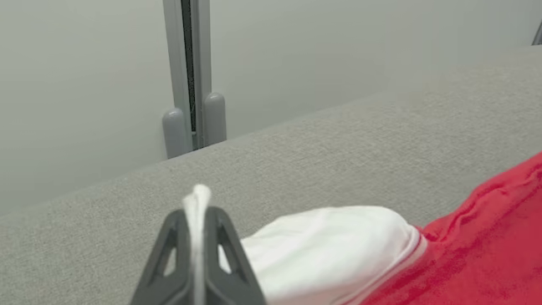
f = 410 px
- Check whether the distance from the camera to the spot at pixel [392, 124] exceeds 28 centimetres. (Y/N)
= Y.
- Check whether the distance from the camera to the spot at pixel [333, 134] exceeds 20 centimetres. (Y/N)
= Y.
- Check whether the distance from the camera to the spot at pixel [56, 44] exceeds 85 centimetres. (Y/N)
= N.
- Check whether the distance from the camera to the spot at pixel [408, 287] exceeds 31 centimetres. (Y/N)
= N.
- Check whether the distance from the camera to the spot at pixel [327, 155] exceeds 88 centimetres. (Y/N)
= N.
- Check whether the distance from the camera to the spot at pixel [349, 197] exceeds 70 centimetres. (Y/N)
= N.
